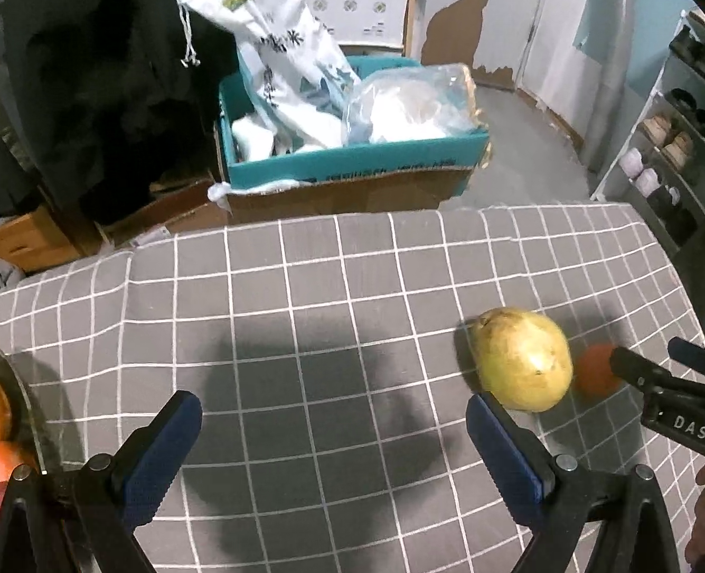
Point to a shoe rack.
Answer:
(677, 144)

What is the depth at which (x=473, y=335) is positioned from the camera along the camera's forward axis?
7.69 inches

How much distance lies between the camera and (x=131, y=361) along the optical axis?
0.170 metres

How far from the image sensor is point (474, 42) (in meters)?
1.156

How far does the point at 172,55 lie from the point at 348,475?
1.656ft

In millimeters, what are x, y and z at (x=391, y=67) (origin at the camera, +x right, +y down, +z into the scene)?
(78, -406, 501)

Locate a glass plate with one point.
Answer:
(25, 397)

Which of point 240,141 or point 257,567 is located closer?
point 257,567

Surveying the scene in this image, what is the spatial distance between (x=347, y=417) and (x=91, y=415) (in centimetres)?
17.6

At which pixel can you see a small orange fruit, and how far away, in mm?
[594, 369], 191 mm

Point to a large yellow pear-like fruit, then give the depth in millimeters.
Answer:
[524, 359], 166 millimeters

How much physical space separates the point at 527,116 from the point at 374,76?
1340mm

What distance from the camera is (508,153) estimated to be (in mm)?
1020

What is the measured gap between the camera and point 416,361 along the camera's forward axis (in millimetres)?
213

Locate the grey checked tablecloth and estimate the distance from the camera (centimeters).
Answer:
(313, 281), 22.6 centimeters

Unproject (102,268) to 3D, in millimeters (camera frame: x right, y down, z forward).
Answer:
(-198, -17, 202)

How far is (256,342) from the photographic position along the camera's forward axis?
0.665 ft

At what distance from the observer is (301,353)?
0.205 metres

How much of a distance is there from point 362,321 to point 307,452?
94mm

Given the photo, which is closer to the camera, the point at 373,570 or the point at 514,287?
the point at 373,570

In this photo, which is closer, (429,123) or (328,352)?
(328,352)

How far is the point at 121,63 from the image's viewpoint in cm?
30.0
